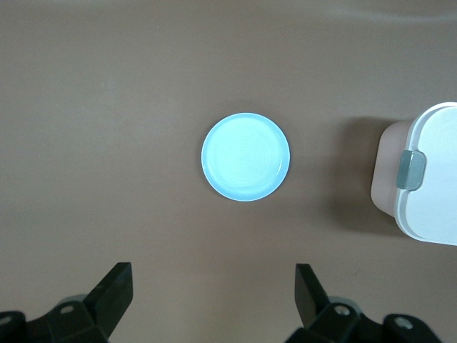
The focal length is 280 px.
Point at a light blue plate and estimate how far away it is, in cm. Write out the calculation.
Pixel: (245, 150)
Edge pixels: (201, 157), (289, 157)
Size in pixels = 289 − 201 = 88 px
Actual size ≈ 18.6 cm
Depth = focal length × actual size ÷ size in pixels = 280 × 18.6 ÷ 88 = 59.2 cm
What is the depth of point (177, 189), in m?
0.604
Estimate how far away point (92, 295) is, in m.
0.117
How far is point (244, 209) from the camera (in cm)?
61.4
